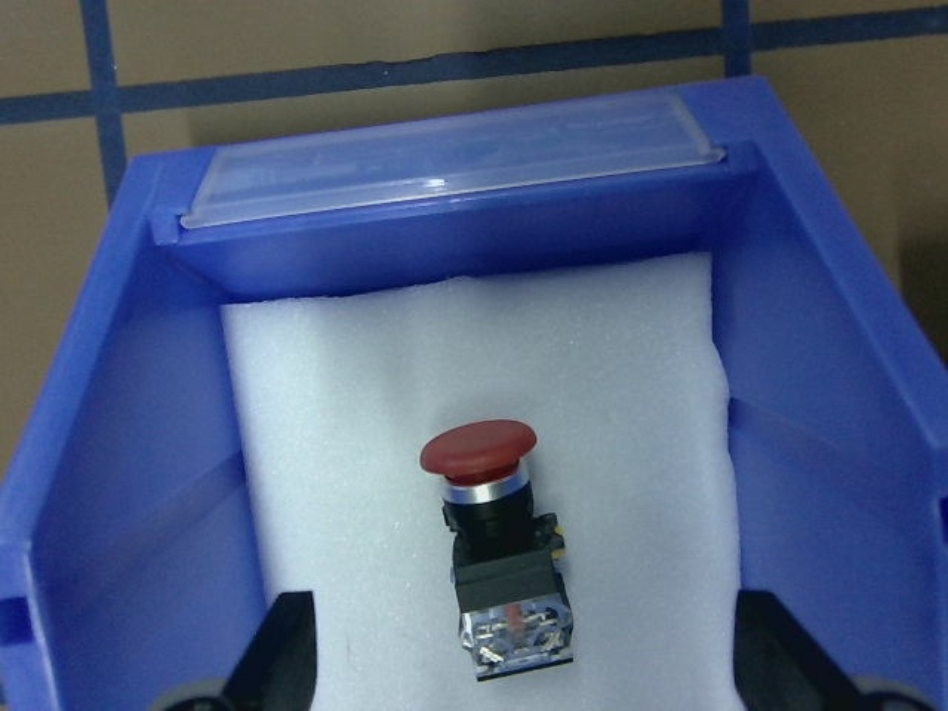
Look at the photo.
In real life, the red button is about 3.7 cm long.
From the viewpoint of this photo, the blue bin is 17.2 cm away.
